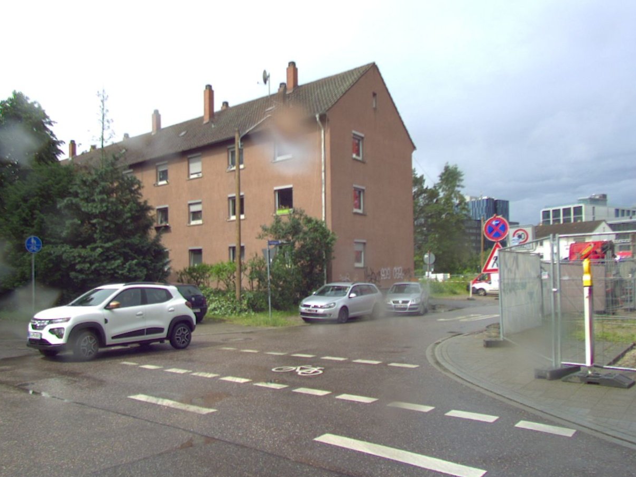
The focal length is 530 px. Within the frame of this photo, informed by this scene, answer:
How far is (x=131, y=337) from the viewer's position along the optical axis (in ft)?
34.4

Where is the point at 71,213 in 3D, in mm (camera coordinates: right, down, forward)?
(-10475, -1055, 21384)

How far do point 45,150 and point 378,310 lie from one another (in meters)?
22.3

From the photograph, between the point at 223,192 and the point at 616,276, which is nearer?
the point at 616,276

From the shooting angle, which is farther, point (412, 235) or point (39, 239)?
point (412, 235)

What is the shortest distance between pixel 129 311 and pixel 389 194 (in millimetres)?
22233

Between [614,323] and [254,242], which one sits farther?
[254,242]

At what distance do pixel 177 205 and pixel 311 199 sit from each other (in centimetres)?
1018

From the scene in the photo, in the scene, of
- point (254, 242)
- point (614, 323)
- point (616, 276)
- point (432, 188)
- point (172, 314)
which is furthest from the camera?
point (432, 188)

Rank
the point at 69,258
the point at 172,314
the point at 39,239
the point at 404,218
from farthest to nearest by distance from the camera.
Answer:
1. the point at 404,218
2. the point at 69,258
3. the point at 39,239
4. the point at 172,314

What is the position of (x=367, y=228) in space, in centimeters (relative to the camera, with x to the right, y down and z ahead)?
(253, -49, 2851)

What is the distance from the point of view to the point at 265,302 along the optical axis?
21.9m

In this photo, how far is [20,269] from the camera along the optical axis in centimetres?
2000

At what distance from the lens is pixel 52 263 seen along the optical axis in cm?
2011

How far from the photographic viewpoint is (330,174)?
1020 inches

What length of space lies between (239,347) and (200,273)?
13.8 metres

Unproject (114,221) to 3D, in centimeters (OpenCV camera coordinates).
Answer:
(-864, -74, 2160)

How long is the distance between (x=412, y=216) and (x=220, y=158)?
1216cm

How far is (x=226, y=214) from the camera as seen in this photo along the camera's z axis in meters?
29.7

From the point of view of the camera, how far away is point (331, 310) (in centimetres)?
1903

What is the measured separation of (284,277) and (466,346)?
11.6 metres

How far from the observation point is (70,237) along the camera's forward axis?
21340 mm

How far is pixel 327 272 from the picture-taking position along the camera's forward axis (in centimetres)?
2568
